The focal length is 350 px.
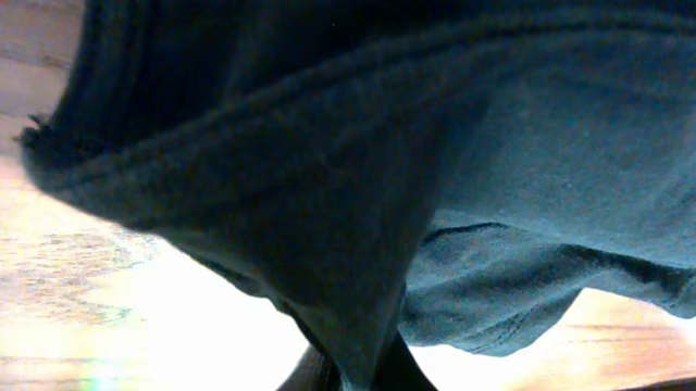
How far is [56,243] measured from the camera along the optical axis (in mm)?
67

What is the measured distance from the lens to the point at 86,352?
9.7 cm

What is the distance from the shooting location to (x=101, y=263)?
73 mm

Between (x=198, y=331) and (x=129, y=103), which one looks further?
(x=198, y=331)

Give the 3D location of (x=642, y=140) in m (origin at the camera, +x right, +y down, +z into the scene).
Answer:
(0.060, -0.012, 0.072)

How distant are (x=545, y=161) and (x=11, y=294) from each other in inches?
4.56

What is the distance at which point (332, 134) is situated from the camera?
0.192 feet

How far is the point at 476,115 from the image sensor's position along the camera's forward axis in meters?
0.07

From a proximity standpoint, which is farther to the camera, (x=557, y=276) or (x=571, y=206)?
(x=557, y=276)

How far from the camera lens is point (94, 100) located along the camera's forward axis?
0.05 metres

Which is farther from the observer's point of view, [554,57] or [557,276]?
[557,276]

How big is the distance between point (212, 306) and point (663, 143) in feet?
0.36

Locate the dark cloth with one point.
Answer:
(325, 196)

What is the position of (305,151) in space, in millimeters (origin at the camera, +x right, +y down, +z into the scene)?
(-8, -8, 59)

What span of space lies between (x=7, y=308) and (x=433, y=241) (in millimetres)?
99

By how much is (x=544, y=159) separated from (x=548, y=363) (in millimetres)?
164

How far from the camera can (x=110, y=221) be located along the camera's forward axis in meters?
0.06

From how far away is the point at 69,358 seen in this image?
3.87 inches
